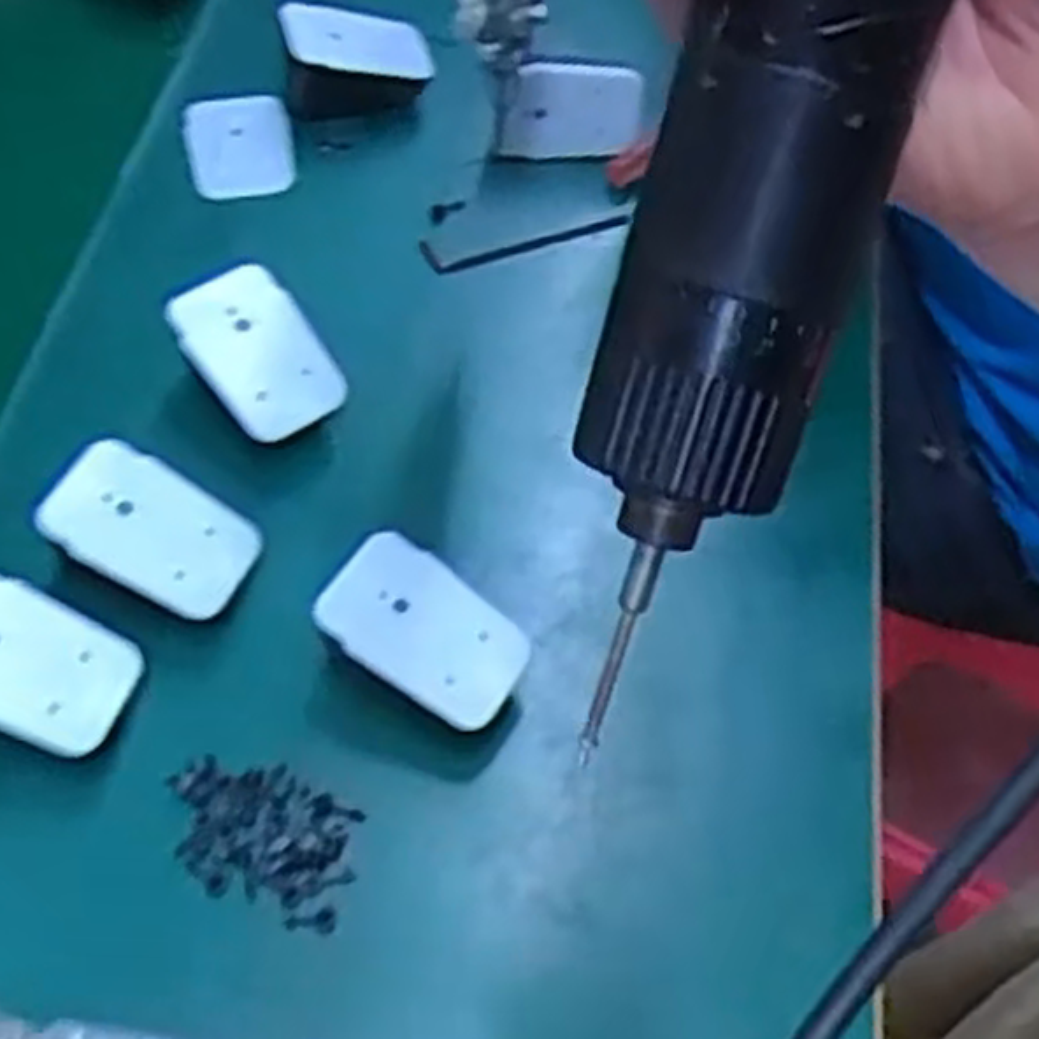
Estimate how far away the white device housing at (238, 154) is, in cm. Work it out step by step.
Endpoints: (184, 148), (294, 148)
Real span ≈ 5.3 cm
Span in the image = 294 − 184 = 110 px
Focal length ≈ 1400 px
Distance = focal length × real span ÷ span in the image = 1400 × 5.3 ÷ 110 = 67.5 cm
